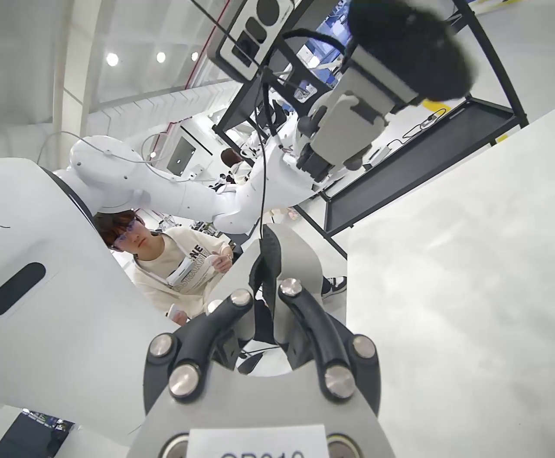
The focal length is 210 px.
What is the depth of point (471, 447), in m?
0.149
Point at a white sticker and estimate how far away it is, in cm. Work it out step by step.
Location: (288, 441)
Endpoints: (188, 441), (326, 441)
Size in the image = 326 - 188 = 138 px
Physical size: about 3.2 cm
Depth = focal length * physical size / size in the image = 210 * 3.2 / 138 = 4.9 cm
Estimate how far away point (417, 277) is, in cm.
29.8
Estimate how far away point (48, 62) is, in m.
2.286
